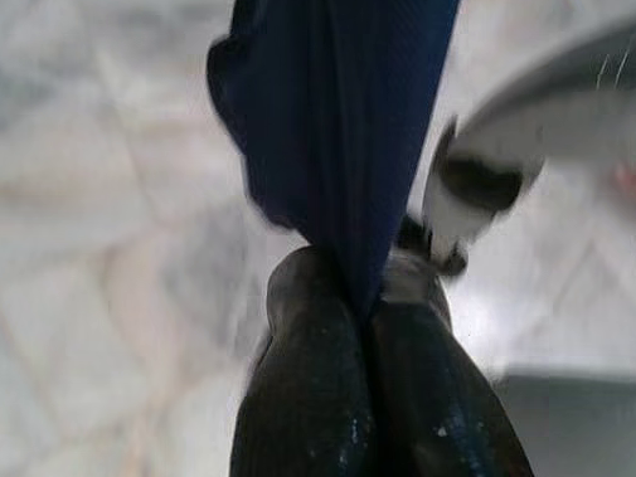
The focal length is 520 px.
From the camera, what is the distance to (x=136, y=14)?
870 millimetres

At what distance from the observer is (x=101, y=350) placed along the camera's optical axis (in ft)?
2.54

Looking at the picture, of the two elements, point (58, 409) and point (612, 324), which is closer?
point (58, 409)

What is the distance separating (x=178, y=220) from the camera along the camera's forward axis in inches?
32.53

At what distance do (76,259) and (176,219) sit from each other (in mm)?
168

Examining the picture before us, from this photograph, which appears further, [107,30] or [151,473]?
[107,30]

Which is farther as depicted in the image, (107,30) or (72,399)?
(107,30)

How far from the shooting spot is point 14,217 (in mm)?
801

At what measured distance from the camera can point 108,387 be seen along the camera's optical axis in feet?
2.51

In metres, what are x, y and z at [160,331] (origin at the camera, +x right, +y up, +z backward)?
(-0.244, -0.145, -0.790)

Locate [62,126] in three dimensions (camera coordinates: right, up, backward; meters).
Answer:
(-0.414, 0.182, -0.829)

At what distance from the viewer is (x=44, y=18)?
850 mm

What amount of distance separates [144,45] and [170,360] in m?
0.52

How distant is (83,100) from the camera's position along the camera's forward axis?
838 mm

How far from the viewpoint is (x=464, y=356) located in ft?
0.21

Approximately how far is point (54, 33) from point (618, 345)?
3.655 ft

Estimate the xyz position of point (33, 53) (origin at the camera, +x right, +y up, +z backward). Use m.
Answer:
(-0.467, 0.304, -0.840)

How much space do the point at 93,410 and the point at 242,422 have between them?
2.627 feet

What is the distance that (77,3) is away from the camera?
2.823 ft

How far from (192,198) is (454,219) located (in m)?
0.45

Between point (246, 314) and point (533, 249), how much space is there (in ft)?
1.70
